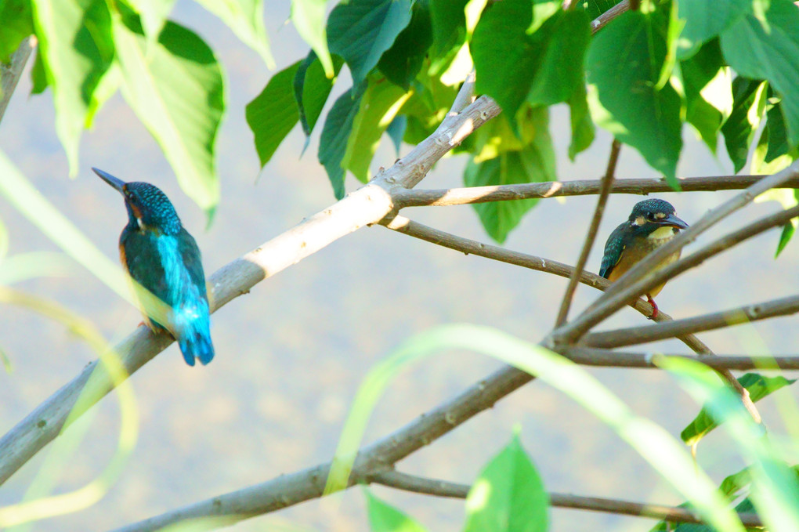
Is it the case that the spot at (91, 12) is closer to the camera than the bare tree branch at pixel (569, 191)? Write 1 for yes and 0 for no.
1
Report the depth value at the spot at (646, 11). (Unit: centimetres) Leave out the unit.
79.0
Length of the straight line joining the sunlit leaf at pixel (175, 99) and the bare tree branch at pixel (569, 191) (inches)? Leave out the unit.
16.4
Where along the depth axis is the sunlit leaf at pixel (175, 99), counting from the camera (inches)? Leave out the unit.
27.7
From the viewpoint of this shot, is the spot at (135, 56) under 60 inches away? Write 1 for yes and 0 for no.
1
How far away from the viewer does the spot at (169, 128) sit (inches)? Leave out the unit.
27.2
